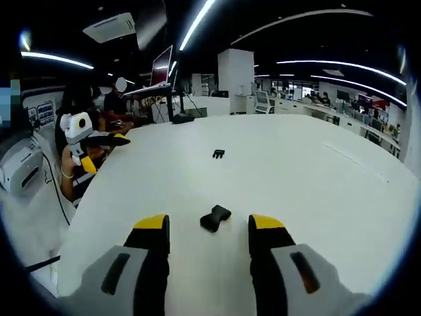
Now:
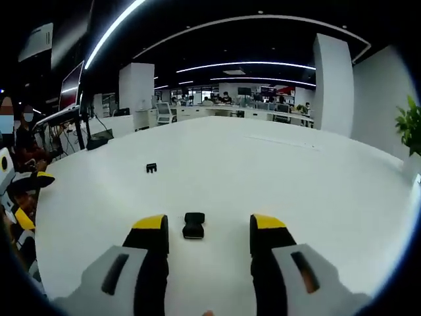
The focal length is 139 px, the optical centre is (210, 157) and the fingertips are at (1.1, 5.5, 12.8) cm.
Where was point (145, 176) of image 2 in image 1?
[209, 159]
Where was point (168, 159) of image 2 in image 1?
[239, 149]
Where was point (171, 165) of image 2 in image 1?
[238, 156]
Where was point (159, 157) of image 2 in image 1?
[231, 145]
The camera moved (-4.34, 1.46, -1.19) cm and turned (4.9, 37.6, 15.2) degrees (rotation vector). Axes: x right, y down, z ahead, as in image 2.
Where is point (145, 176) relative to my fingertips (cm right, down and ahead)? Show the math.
In image 1: (209, 159)
Lens distortion: too large to triangulate
Depth by eye ≈ 21.9 cm
Right of the camera ≈ -11.2 cm
Down from the camera ≈ 3.2 cm
From the fingertips = (right, down, depth) − fingertips = (-11.2, 3.2, 21.9) − (1.1, 5.5, 12.8) = (-12.3, -2.3, 9.1) cm
Is that point where the fingertips would close? no
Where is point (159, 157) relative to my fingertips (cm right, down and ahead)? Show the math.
In image 1: (231, 145)
Lens distortion: too large to triangulate
Depth by eye ≈ 29.3 cm
Right of the camera ≈ -11.2 cm
Down from the camera ≈ 0.0 cm
From the fingertips = (right, down, depth) − fingertips = (-11.2, 0.0, 29.3) − (1.1, 5.5, 12.8) = (-12.3, -5.5, 16.5) cm
Is that point where the fingertips would close? no
